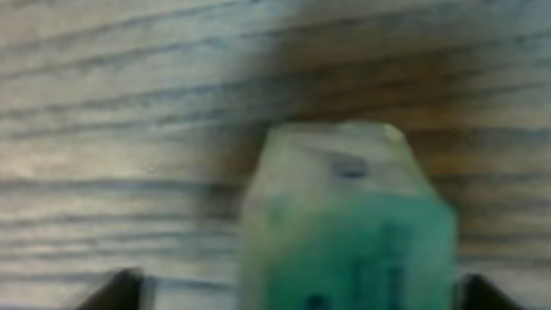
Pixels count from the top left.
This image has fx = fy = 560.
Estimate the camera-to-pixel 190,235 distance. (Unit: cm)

12.4

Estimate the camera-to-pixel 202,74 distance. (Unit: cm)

11.6

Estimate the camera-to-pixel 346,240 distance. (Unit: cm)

7.2

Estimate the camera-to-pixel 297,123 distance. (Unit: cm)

11.4

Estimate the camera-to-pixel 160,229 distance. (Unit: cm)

12.6

